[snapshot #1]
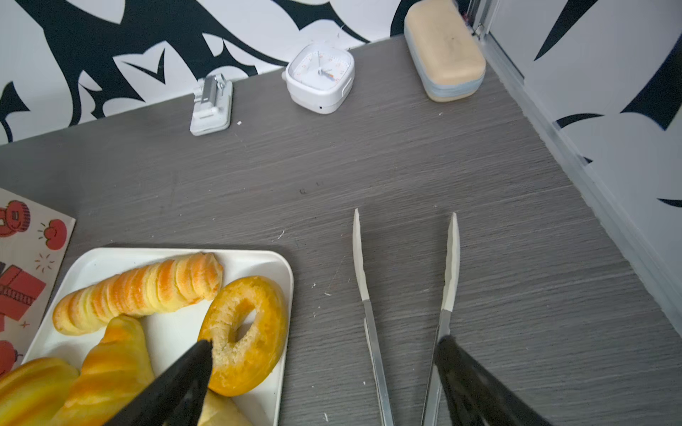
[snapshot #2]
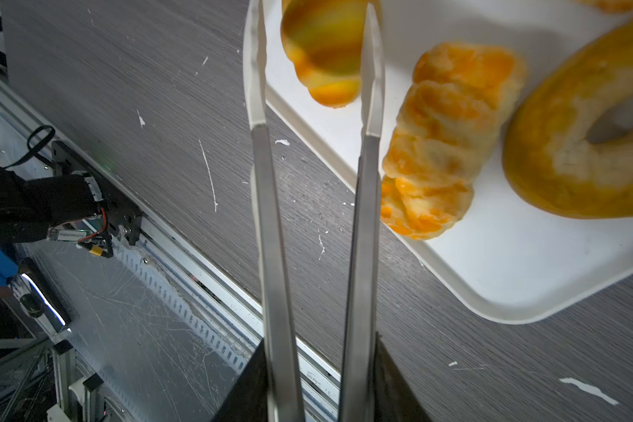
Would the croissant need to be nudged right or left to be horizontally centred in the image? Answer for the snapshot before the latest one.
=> Right.
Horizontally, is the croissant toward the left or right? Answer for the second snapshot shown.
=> Right.
